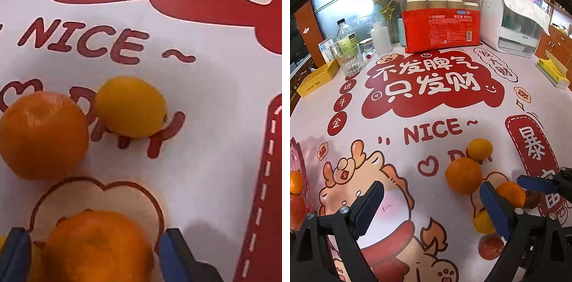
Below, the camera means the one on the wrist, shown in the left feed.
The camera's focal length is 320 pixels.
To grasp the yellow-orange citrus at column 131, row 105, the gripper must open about 3.6 cm.
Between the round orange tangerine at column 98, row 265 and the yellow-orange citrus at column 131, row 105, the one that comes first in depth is the round orange tangerine.
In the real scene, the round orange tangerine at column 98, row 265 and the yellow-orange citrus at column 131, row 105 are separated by 7.7 cm, point to point.
